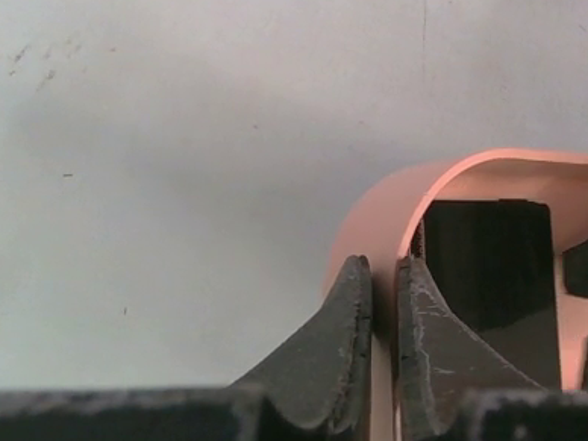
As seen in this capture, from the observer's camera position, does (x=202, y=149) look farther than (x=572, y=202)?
Yes

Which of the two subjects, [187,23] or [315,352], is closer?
[315,352]

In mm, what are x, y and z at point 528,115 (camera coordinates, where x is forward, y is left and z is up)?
(355, -134, 60)

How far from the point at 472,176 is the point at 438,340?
0.296 ft

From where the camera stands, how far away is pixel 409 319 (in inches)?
4.12

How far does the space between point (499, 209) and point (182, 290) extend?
12.4cm

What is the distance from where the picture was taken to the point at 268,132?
0.294 metres

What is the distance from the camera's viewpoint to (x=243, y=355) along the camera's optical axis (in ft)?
0.822

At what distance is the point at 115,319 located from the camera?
0.793 ft

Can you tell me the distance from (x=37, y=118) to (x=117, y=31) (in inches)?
2.16

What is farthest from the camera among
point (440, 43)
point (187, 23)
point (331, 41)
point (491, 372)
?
point (440, 43)

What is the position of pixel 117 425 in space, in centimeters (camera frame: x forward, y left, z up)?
(3.6, 0.9, -1.1)

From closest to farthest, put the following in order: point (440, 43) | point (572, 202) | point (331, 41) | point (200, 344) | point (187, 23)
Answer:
point (572, 202) → point (200, 344) → point (187, 23) → point (331, 41) → point (440, 43)

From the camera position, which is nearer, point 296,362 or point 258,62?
point 296,362

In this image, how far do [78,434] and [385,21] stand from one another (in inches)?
13.31

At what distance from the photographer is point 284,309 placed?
10.32 inches

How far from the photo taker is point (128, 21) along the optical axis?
0.294m

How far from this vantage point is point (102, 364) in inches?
9.22

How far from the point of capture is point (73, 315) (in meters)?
0.238

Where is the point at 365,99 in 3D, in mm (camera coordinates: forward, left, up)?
(320, -36, 60)

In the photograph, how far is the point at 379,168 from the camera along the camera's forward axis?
306 mm

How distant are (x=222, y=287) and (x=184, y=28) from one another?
12.2cm

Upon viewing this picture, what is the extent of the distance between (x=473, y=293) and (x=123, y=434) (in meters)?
0.166
